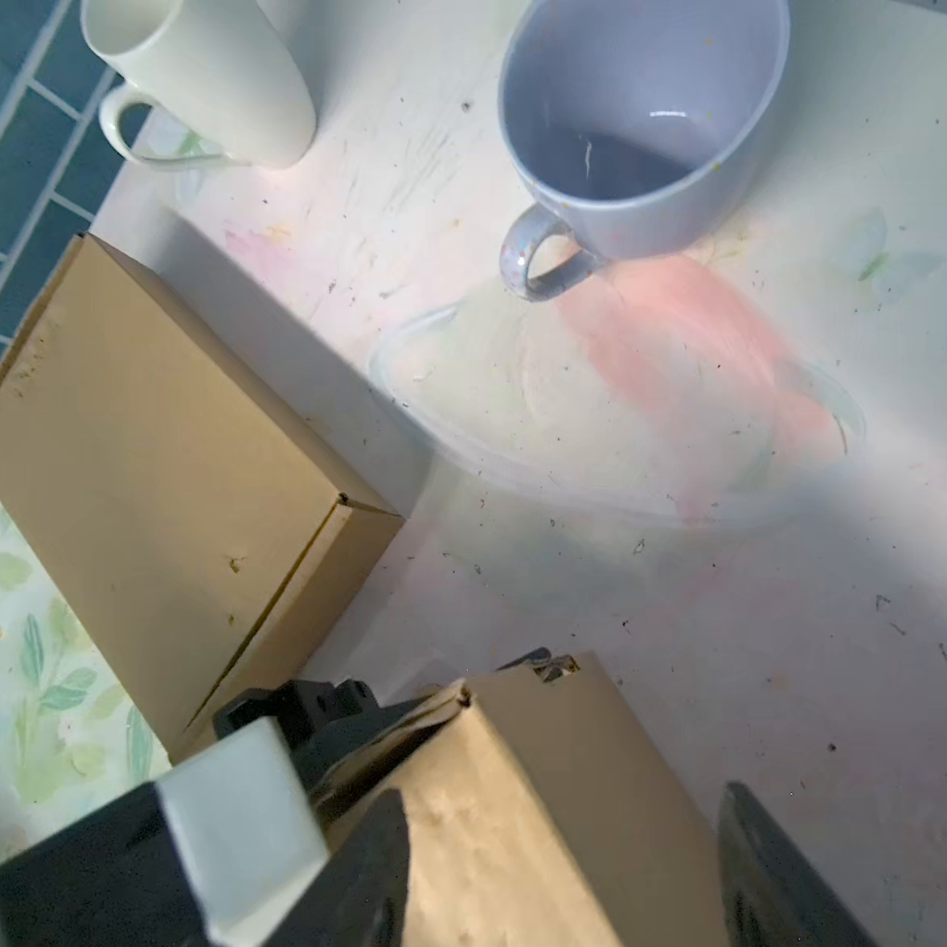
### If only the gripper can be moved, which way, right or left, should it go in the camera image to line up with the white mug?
Left.

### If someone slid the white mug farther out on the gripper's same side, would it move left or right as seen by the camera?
Left.

